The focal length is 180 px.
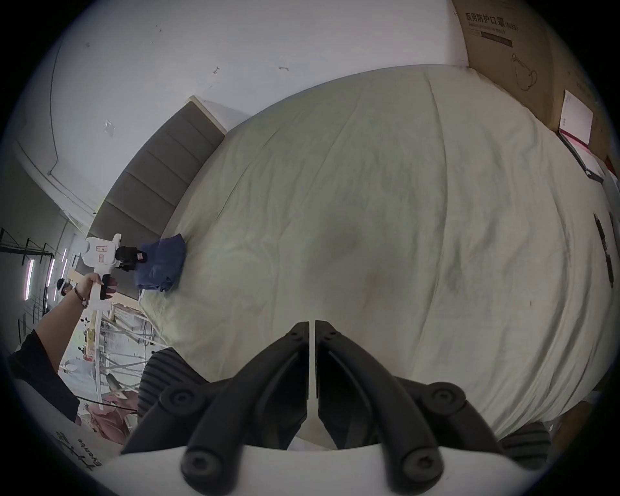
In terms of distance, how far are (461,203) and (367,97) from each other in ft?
1.491

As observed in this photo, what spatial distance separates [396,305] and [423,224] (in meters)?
0.104

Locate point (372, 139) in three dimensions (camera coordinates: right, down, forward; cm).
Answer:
(12.2, -21.2, 30.5)

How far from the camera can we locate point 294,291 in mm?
243

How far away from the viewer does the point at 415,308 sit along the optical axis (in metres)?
0.166

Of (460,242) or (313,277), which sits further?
(313,277)

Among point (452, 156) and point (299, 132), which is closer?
point (452, 156)

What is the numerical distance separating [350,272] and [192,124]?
1.213 meters

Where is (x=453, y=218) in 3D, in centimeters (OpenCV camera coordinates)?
(17.7, -3.7, 18.0)

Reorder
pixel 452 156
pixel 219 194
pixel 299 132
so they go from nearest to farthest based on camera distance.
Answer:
pixel 452 156 < pixel 299 132 < pixel 219 194

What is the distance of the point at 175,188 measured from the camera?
75.4 cm

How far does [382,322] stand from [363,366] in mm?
132

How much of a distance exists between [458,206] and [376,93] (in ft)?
1.552

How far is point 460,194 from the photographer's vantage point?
18.5cm

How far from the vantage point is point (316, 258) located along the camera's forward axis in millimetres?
248

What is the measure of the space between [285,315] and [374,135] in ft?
1.185

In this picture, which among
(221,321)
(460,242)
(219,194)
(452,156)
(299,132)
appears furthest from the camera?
(219,194)

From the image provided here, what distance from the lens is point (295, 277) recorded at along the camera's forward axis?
0.251m

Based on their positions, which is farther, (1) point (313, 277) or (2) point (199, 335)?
(2) point (199, 335)

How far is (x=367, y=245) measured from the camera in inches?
8.73

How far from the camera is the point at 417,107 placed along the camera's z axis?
0.976ft

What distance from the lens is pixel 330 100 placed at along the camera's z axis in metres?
0.492

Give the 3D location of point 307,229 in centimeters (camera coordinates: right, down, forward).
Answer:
(-0.3, -2.8, 27.6)
